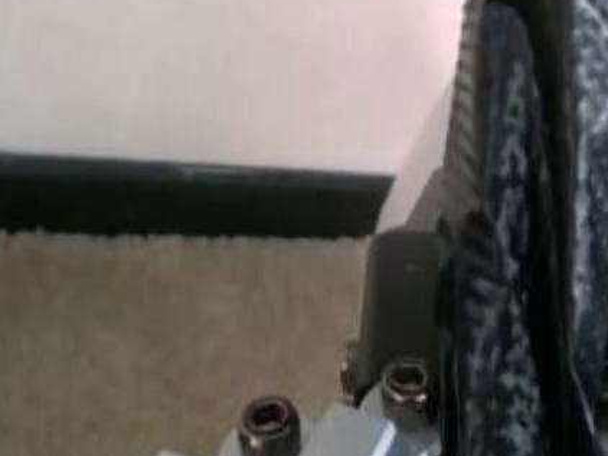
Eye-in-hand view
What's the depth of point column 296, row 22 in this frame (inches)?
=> about 16.2 in
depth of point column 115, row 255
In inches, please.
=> about 19.2 in
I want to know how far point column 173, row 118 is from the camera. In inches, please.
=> about 17.5 in
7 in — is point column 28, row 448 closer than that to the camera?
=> no
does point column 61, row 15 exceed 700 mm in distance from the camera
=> no
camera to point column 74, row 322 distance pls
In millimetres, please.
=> about 461 mm
